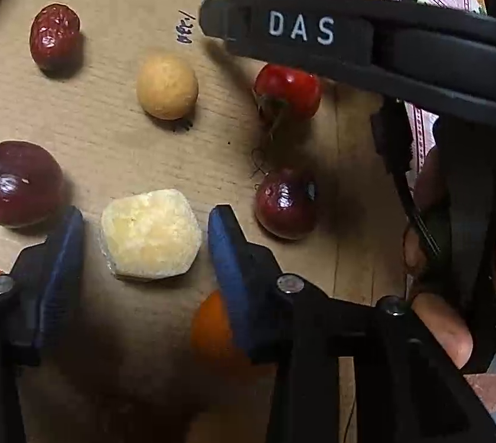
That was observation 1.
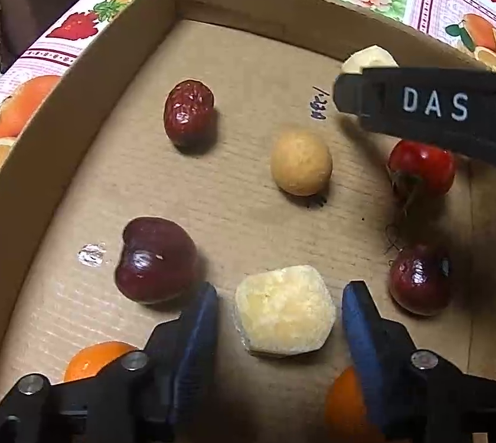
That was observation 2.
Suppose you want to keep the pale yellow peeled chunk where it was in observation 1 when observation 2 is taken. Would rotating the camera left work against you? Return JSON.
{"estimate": "yes"}
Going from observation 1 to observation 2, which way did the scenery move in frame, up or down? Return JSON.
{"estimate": "down"}
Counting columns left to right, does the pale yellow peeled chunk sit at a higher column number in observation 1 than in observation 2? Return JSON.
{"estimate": "no"}
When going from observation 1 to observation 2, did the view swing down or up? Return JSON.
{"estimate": "up"}
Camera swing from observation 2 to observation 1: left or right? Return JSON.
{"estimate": "right"}
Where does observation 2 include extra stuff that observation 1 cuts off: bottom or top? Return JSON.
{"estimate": "top"}
